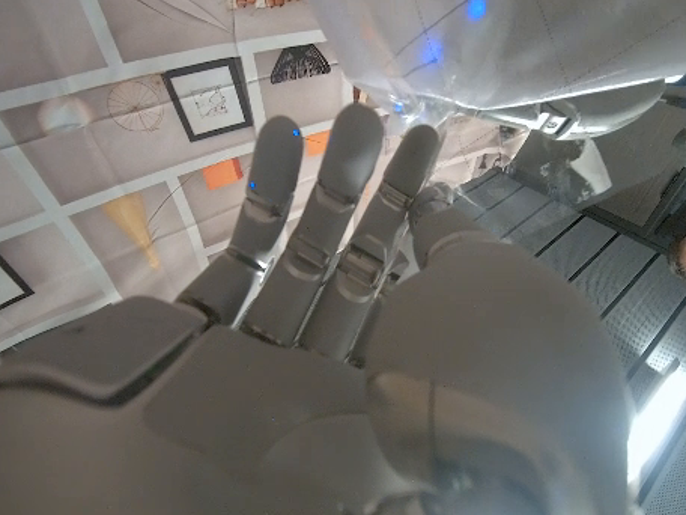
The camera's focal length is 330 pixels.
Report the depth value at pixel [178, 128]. Looks like 53.2 cm.
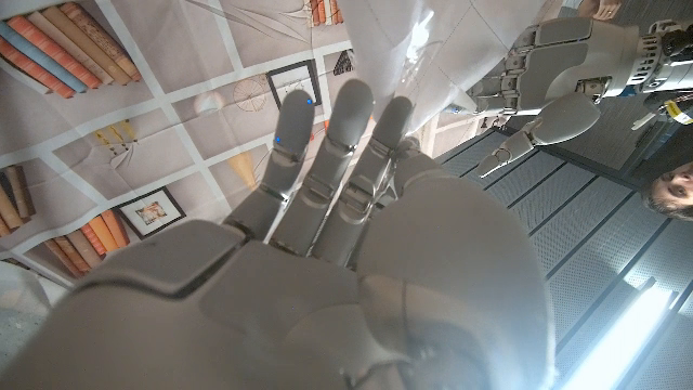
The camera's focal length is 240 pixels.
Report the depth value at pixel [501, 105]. Looks like 28.9 cm.
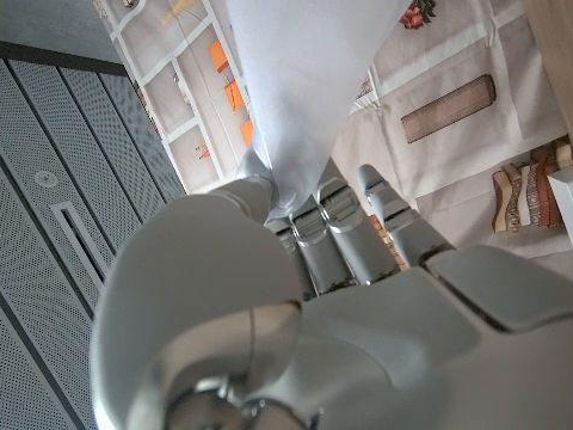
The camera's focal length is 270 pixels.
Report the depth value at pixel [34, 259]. Looks like 102.5 cm.
